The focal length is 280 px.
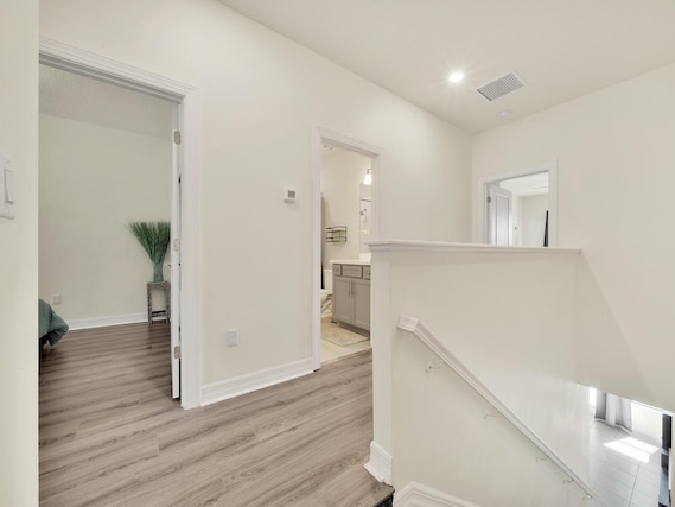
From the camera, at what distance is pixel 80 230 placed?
3.82 m

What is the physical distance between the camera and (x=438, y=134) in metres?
3.72

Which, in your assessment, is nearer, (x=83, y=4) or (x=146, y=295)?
(x=83, y=4)

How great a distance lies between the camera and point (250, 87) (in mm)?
2177

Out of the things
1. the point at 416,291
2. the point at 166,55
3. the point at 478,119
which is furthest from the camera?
the point at 478,119

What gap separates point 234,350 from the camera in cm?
206

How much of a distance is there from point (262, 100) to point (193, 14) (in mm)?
644

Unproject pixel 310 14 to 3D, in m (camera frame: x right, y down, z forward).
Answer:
(-0.20, -1.81, 2.13)

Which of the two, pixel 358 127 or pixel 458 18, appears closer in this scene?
pixel 458 18

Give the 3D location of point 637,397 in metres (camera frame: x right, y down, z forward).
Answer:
(3.12, 1.49, 2.82)

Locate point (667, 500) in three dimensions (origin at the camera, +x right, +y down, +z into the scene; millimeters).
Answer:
(4293, 3209, 3522)

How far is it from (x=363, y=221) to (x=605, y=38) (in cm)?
329

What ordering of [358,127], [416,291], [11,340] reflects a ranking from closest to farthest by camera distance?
[11,340]
[416,291]
[358,127]

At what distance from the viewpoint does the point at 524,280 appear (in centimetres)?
235

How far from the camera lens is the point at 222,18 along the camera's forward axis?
206 centimetres

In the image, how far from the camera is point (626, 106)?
9.47 ft

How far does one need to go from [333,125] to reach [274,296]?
1.67 metres

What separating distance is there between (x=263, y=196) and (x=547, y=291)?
2.78 metres

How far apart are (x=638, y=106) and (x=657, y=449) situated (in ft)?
16.8

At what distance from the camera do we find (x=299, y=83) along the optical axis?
2.42m

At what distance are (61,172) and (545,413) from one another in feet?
20.5

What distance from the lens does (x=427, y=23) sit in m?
2.19

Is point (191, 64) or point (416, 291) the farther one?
point (191, 64)
